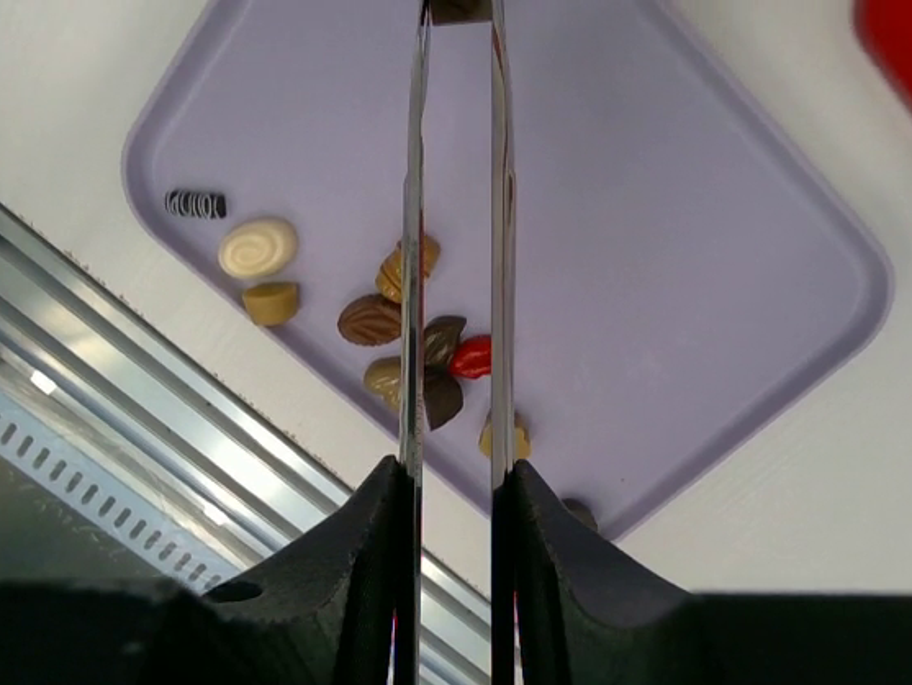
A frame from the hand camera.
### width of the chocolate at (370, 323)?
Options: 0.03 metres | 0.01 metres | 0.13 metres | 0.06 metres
0.03 metres

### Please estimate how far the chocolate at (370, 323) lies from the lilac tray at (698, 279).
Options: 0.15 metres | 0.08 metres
0.15 metres

